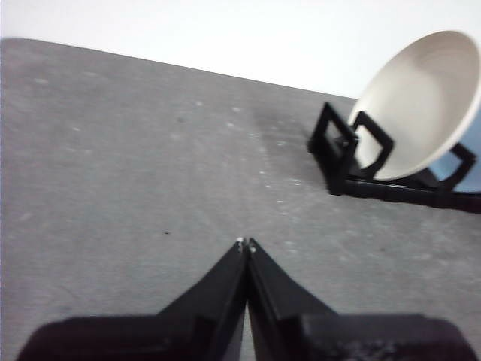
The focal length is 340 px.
1. Which vertical edge of the picture, left or right, is nearest to the black plate rack located at [353, 153]?
1: left
2: right
2
2. In standard image coordinates, is the x value of the yellow plate located at [417, 105] greater than half the image width?
1: no
2: yes
2
